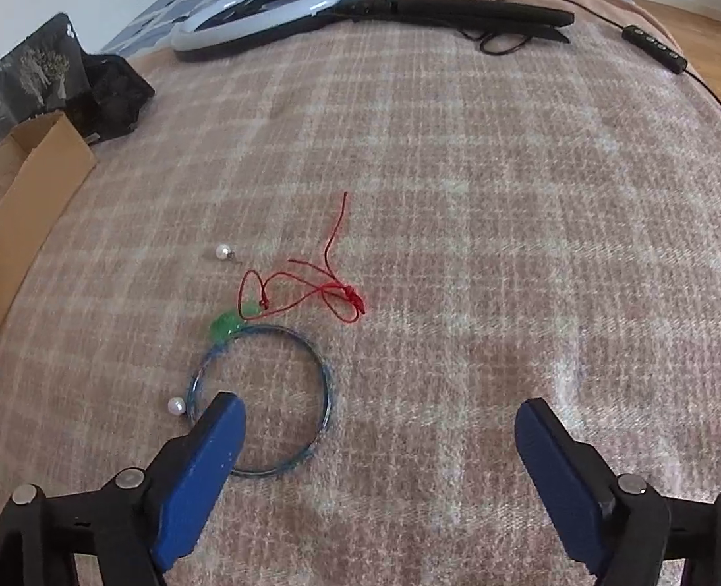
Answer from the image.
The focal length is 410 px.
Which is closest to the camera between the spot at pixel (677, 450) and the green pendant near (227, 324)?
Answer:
the spot at pixel (677, 450)
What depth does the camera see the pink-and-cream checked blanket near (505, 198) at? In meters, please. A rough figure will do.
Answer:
0.20 meters, roughly.
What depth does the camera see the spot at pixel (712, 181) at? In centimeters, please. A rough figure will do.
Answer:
Close to 18 centimeters.
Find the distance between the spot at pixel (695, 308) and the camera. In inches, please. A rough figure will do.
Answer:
Close to 6 inches.
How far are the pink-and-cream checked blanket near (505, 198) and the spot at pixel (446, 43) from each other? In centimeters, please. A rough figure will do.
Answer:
18 centimeters or so.
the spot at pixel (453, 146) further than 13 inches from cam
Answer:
nope
